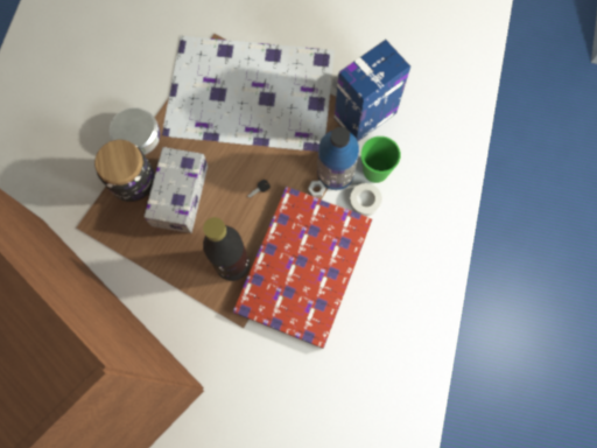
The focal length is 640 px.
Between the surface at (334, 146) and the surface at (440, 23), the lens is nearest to the surface at (334, 146).
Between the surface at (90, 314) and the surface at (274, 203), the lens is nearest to the surface at (90, 314).
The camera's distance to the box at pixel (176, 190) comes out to 42.8 in.
